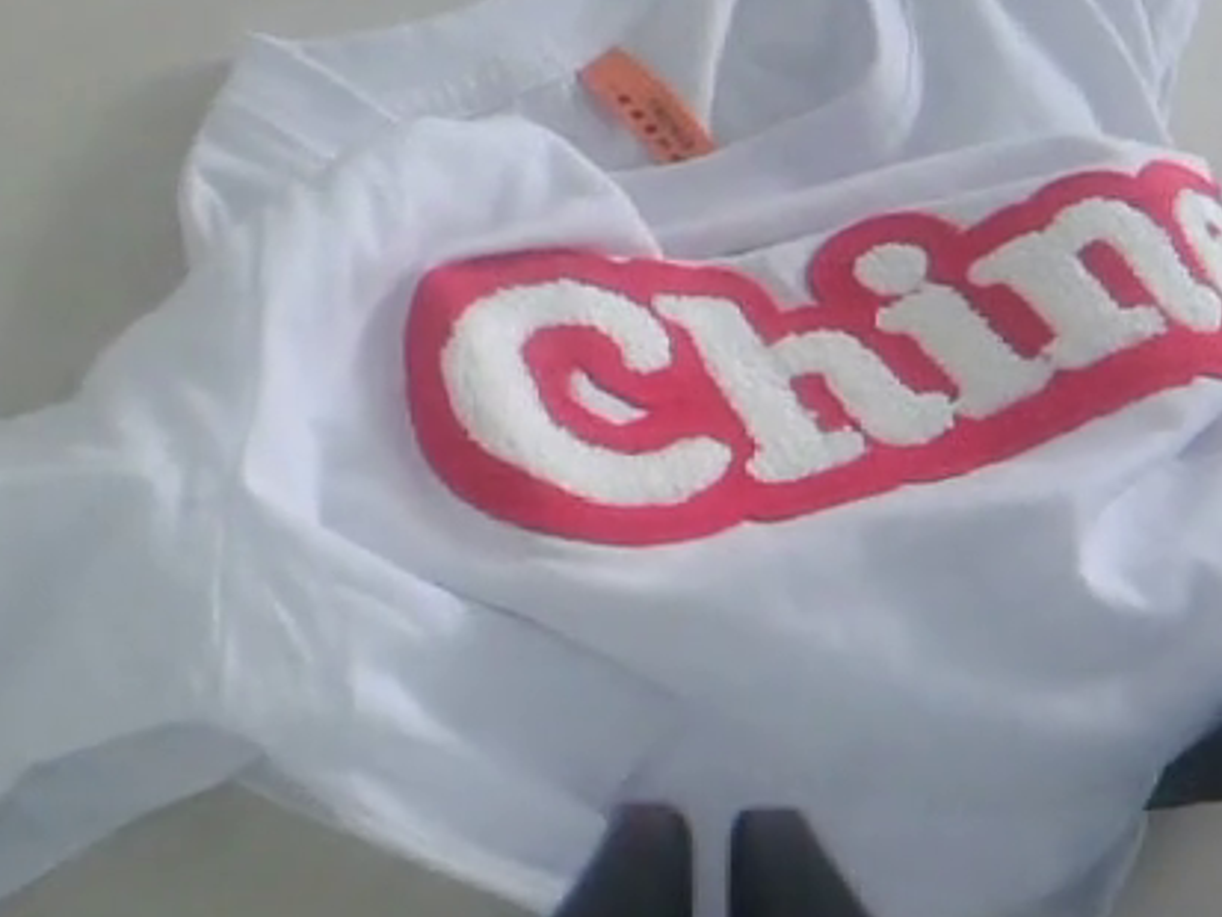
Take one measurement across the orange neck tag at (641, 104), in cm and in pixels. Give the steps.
Physical size: about 3.4 cm
Edges: (596, 59), (694, 157)
Apparent size = sqrt((694 - 596)^2 + (157 - 59)^2) = 139 px
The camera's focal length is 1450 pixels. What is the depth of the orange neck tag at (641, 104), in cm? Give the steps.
Distance = focal length * physical size / apparent size = 1450 * 3.4 / 139 = 35.5 cm
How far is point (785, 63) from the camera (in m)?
0.37
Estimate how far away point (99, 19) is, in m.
0.33
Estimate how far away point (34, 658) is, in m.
0.26
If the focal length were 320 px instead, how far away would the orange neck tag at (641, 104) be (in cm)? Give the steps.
Distance = focal length * physical size / apparent size = 320 * 3.4 / 139 = 7.8 cm
